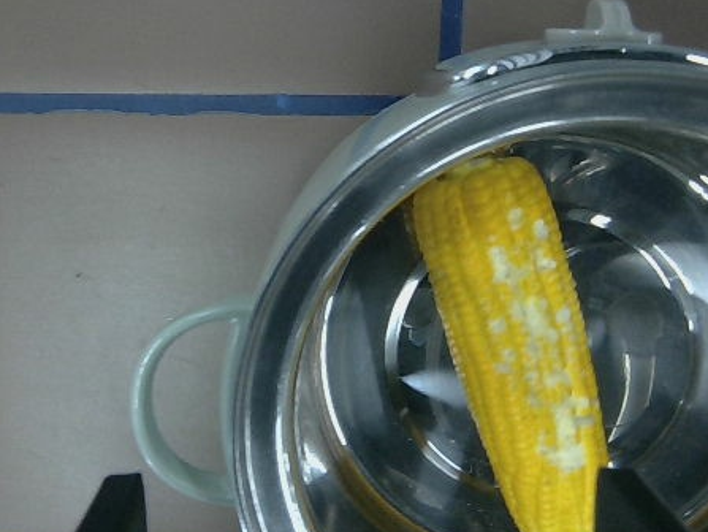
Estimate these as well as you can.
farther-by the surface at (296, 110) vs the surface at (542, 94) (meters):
0.127
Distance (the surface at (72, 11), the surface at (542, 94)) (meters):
0.236
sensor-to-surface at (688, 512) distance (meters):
0.324
